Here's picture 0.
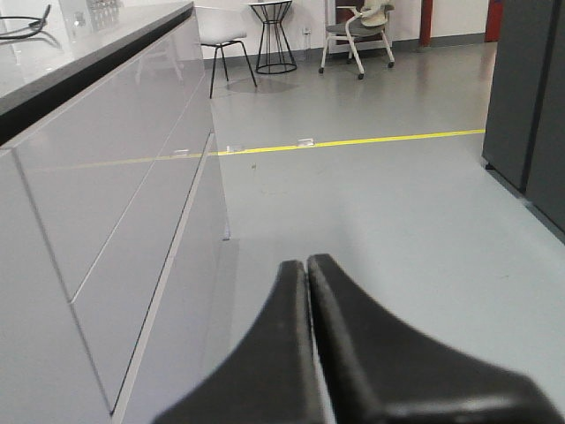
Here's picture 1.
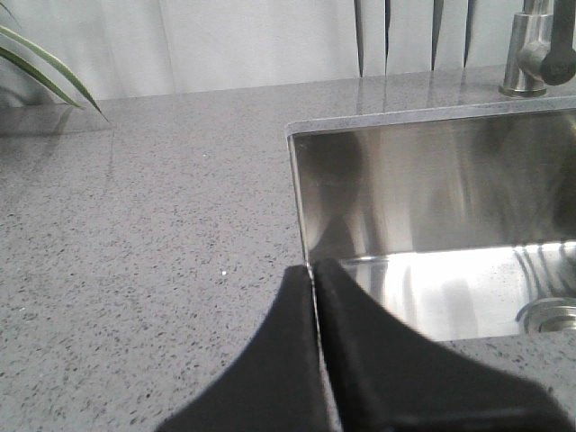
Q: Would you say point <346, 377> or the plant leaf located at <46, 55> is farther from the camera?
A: plant leaf located at <46, 55>
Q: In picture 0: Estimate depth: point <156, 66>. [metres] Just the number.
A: 0.89
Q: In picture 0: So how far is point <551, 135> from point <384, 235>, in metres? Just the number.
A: 0.70
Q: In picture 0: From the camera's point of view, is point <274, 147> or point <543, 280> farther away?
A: point <274, 147>
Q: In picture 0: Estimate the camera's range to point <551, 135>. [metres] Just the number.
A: 1.61
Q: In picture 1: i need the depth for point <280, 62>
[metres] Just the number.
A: 0.65
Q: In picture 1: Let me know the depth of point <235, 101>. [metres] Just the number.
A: 0.61
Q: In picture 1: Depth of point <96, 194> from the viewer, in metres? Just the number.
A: 0.39
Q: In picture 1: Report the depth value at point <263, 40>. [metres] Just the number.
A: 0.63
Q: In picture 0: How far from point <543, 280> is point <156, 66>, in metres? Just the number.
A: 1.38
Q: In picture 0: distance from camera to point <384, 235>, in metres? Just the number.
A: 1.78
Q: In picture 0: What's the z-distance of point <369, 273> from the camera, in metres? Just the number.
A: 1.58
